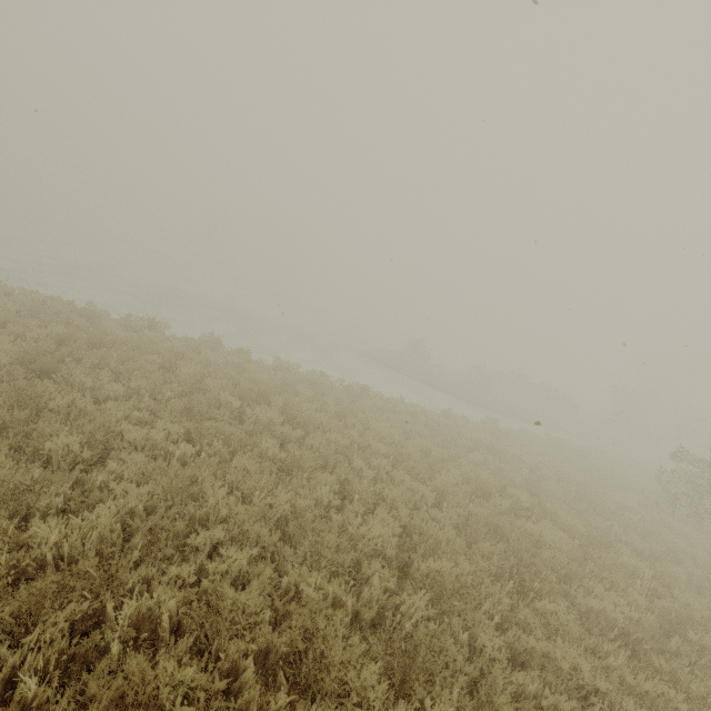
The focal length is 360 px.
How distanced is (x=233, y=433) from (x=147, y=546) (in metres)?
2.84

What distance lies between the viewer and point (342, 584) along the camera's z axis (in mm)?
4359

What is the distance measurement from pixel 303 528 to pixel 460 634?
2460 millimetres

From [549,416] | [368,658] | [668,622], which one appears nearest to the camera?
[368,658]

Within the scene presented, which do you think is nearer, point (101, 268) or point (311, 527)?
point (311, 527)

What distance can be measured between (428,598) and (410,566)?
1074 mm

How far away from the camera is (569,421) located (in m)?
30.1

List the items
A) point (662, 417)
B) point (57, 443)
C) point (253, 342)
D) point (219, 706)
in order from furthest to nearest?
point (662, 417) → point (253, 342) → point (57, 443) → point (219, 706)

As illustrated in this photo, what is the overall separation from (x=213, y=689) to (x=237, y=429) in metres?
4.52

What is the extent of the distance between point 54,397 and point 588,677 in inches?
328

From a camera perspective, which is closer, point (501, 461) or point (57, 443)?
point (57, 443)

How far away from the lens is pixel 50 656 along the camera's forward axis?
2719 mm

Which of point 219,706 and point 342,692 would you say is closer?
point 219,706

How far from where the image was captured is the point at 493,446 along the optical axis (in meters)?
12.7

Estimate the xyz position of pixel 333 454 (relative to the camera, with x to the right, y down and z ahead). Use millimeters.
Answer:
(-458, 2100, 7508)

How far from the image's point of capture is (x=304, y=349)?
76.4 feet

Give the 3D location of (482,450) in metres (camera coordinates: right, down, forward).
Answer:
(4.52, 3.38, 12.63)

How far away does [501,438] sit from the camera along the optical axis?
49.8 ft

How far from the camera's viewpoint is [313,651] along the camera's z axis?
3.41 m
